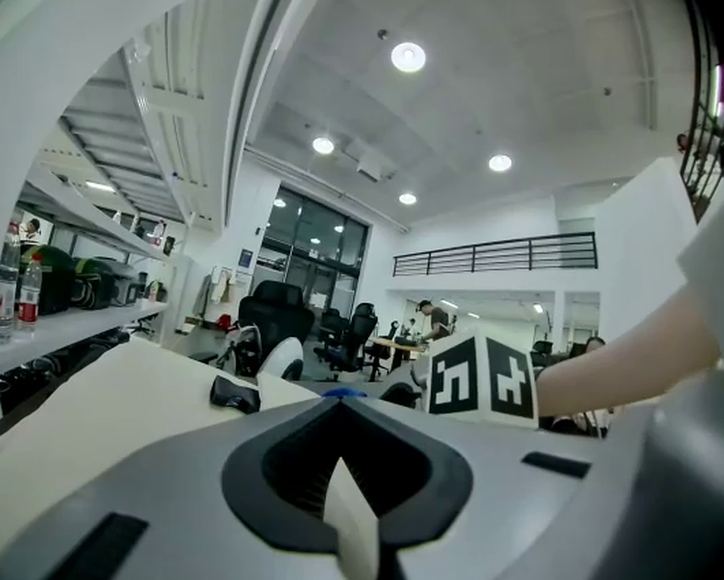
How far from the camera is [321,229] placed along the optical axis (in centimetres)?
631.9

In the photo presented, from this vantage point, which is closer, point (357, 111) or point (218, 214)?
point (218, 214)

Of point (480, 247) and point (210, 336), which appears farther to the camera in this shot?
point (480, 247)

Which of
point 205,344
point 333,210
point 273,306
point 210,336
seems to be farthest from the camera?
point 333,210

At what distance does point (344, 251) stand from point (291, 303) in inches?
222.71

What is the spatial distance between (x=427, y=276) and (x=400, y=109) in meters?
4.634

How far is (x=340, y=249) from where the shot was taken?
670.6 cm

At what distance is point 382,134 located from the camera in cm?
472.5

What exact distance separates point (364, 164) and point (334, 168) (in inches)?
52.50

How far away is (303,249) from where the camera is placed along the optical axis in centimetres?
595.3

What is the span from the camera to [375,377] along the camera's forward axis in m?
3.590

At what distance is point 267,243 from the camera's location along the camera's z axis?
528.2 centimetres

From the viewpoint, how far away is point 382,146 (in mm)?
5099

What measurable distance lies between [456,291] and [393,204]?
12.531 feet

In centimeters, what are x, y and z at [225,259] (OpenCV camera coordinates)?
(-336.6, -77.9, 441.9)

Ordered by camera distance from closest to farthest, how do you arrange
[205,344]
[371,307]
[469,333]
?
[469,333] < [371,307] < [205,344]

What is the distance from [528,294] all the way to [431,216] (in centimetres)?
435.6

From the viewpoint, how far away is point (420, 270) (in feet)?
21.833

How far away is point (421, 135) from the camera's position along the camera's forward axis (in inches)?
178.93

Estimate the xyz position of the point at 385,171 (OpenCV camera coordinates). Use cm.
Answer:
(77.7, -367.6, 591.8)

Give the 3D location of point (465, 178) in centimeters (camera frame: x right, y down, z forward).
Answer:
(311.0, -328.7, 543.0)

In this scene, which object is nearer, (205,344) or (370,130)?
(205,344)

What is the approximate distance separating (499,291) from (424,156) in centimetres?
408.6
